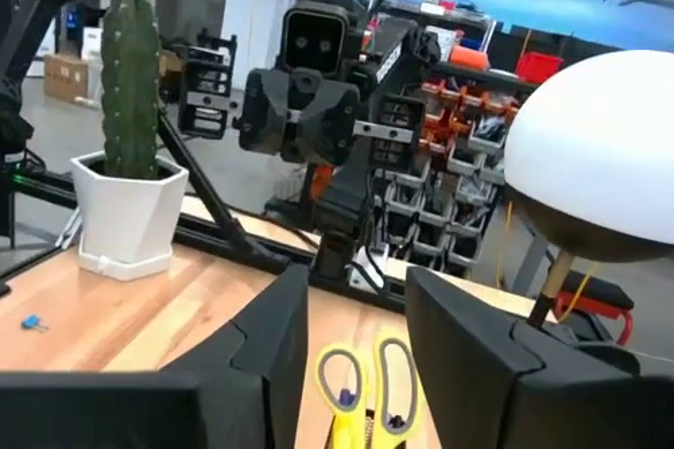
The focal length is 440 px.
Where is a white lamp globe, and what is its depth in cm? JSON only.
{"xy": [623, 147], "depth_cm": 35.8}
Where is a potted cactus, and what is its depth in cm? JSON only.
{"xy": [128, 181], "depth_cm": 52.2}
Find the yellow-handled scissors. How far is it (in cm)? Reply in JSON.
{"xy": [392, 430], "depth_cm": 29.7}
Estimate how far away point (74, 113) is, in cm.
423.6
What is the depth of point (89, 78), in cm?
420.9
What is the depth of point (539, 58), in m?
2.00
